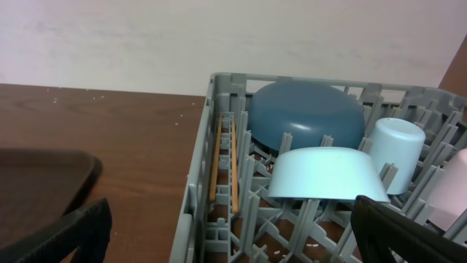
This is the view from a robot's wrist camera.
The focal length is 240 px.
fingertip-nearest of the wooden chopsticks, the dishwasher rack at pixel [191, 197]: The dishwasher rack.
forward distance from the jaw tips along the approach axis to the dark-blue dish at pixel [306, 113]: 25 centimeters.
the light-blue cup separation from fingertips: 30 centimeters.
